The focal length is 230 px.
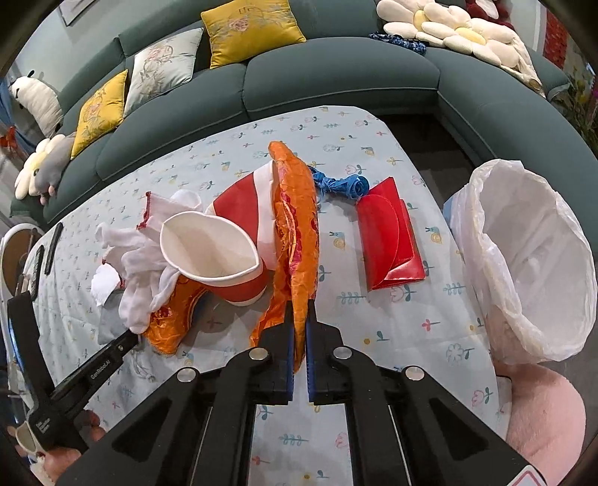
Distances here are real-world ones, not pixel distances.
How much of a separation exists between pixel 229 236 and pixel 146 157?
2.649ft

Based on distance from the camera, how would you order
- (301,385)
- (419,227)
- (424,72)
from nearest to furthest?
1. (301,385)
2. (419,227)
3. (424,72)

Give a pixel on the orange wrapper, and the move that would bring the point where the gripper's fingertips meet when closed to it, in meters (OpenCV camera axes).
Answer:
[297,227], offset (-0.003, -0.049, -0.012)

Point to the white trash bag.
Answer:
[530, 262]

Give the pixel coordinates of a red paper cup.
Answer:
[219,258]

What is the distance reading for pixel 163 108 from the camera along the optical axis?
0.63 m

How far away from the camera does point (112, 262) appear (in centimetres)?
17.4

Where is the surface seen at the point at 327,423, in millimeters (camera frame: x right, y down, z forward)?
(22, 138, 148)

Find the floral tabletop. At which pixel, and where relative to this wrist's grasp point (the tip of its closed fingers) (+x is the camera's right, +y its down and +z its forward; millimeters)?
[392,317], offset (76, 19, 49)

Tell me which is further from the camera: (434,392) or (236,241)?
(236,241)

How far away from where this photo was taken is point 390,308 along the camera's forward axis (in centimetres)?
18.2

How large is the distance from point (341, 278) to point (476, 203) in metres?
0.15

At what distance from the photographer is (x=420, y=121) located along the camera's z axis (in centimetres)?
90.3

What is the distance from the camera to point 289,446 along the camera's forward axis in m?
0.14

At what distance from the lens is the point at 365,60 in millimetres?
548

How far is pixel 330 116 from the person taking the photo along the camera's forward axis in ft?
1.05

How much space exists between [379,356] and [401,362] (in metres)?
0.02

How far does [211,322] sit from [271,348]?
14.5cm

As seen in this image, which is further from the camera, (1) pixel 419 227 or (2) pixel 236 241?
(1) pixel 419 227

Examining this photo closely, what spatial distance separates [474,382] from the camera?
133 mm

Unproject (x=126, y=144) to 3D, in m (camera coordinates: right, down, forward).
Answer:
(-0.665, -0.410, 0.629)
